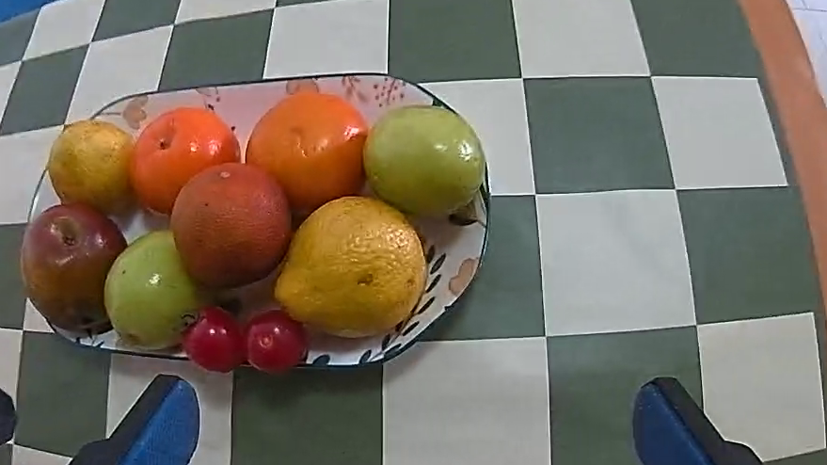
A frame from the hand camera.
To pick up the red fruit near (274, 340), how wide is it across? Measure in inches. 1.1 inches.
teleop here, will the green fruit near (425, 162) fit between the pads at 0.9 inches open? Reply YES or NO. NO.
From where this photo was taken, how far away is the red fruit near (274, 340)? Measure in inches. 9.3 inches.
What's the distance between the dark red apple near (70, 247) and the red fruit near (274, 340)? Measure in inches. 4.7 inches.
